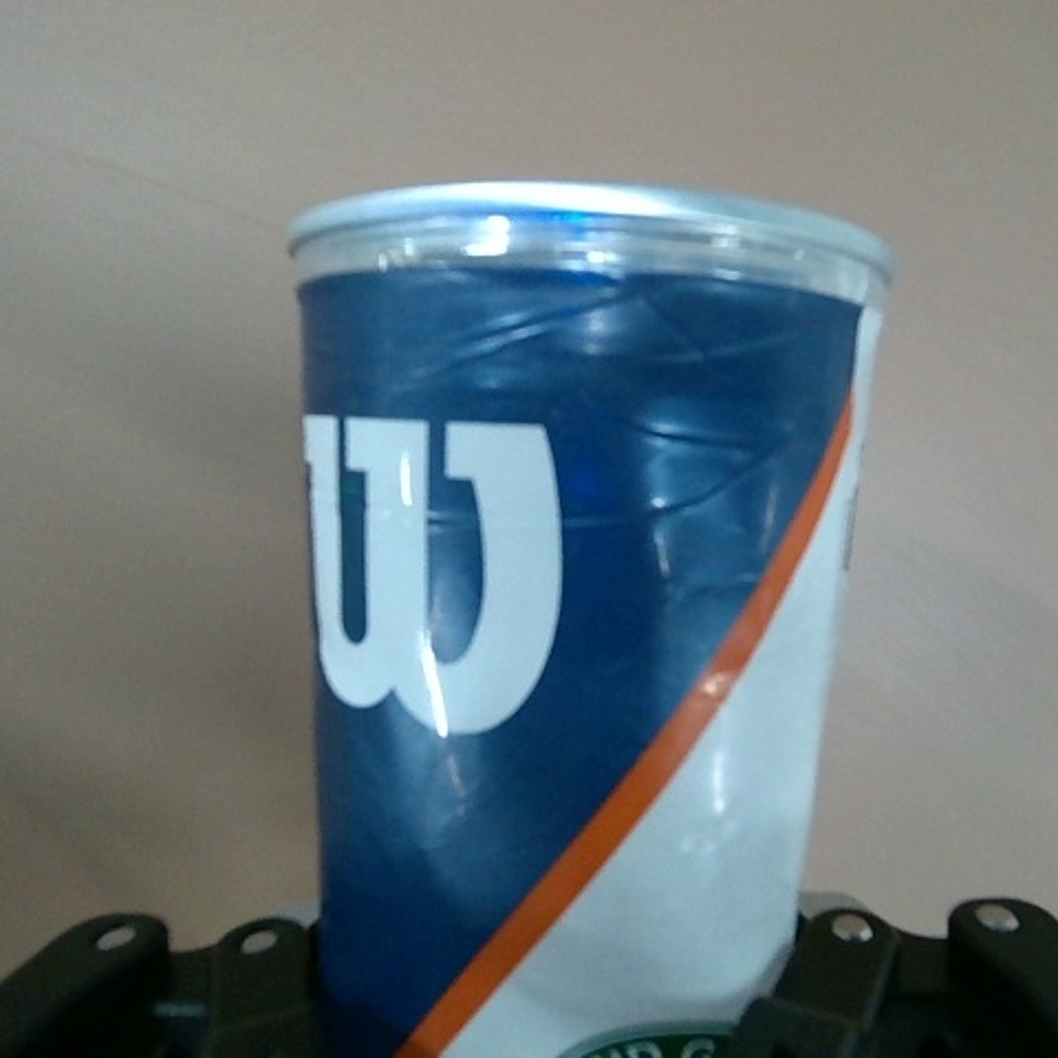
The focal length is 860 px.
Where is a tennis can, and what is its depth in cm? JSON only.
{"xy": [589, 395], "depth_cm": 8.1}
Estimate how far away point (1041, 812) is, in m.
0.263
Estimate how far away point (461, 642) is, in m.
0.086
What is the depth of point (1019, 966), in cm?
9.2
